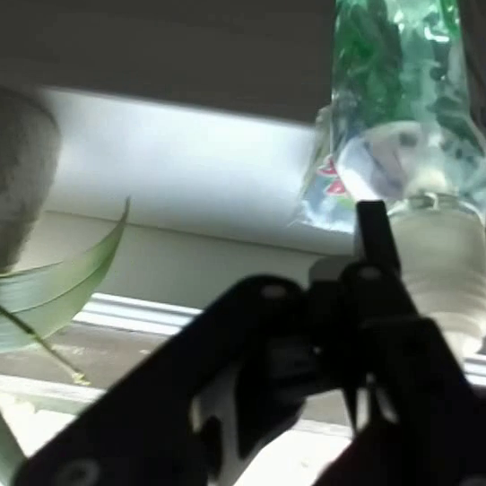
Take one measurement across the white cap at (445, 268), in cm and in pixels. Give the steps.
Actual span ≈ 3.8 cm
Endpoints: (433, 209), (465, 356)
Span in pixels = √((465 - 433)² + (356 - 209)²) = 150 px
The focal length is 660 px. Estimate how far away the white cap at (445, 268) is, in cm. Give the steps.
Depth = focal length × actual span / span in pixels = 660 × 3.8 / 150 = 16.7 cm
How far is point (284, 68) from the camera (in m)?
0.398
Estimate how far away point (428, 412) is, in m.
0.082
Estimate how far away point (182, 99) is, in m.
0.359
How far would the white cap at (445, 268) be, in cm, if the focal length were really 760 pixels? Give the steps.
Depth = focal length × actual span / span in pixels = 760 × 3.8 / 150 = 19.3 cm
